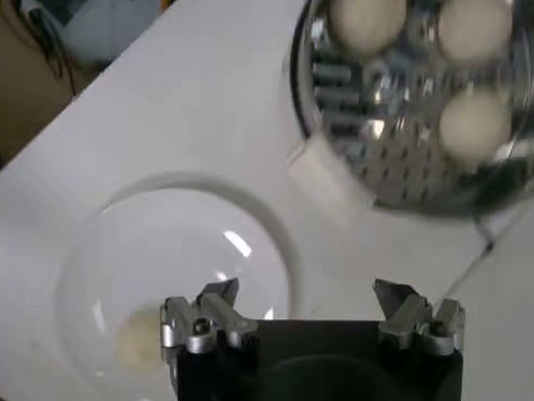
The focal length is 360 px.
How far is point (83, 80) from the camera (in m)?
1.037
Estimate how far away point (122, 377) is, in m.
0.494
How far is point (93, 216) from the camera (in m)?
0.475
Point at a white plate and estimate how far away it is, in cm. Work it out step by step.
Pixel: (173, 240)
Opposite edges: (67, 355), (255, 220)
Span in pixels = sqrt((255 - 67)^2 + (355 - 220)^2) = 231 px
Real span: about 31.5 cm
Depth = focal length * real span / span in pixels = 360 * 31.5 / 231 = 49.1 cm
